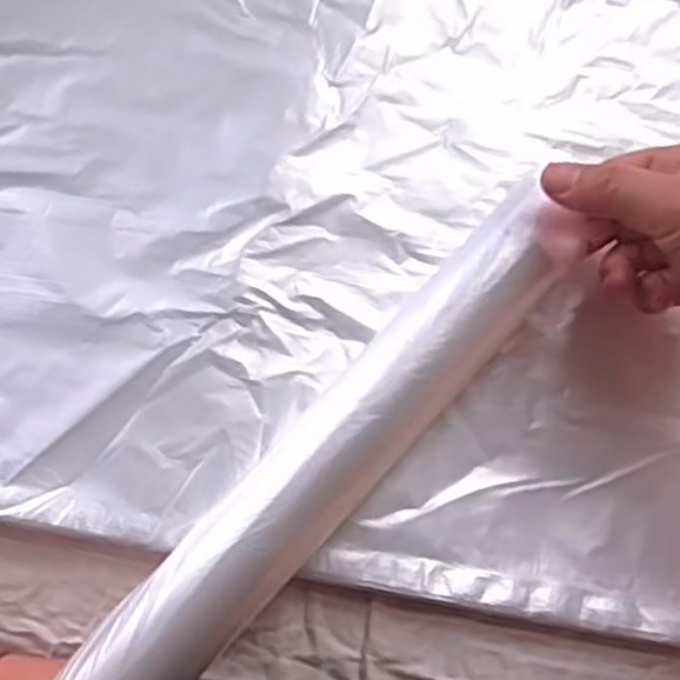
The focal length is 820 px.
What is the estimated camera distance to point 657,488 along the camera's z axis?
0.359 metres

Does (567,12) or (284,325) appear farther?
(567,12)

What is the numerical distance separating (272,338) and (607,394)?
5.86 inches

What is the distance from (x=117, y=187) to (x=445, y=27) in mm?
173

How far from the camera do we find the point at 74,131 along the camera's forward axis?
0.382 metres

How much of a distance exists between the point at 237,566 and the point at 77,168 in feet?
0.650

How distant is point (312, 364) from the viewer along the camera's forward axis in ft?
1.177

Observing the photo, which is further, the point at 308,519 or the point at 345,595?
the point at 345,595

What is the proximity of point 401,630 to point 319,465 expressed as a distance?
8.8cm

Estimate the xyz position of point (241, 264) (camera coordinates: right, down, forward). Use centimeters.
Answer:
(-4.4, -3.3, 36.5)

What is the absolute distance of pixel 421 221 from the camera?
377mm

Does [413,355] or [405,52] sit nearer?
[413,355]

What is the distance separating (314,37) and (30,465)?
236 millimetres

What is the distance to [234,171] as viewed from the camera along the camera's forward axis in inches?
14.84

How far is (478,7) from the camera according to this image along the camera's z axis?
0.406 m

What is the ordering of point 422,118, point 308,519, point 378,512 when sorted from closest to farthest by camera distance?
point 308,519
point 378,512
point 422,118

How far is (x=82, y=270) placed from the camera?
361mm

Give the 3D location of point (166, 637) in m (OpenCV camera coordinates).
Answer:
(-0.064, 0.109, 0.294)

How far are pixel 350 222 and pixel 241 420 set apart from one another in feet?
0.333

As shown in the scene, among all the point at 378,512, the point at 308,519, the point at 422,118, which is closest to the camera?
the point at 308,519

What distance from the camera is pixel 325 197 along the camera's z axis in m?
0.374

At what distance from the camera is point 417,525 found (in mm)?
344

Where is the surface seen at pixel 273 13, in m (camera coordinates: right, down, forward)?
(-0.032, -0.155, 0.396)
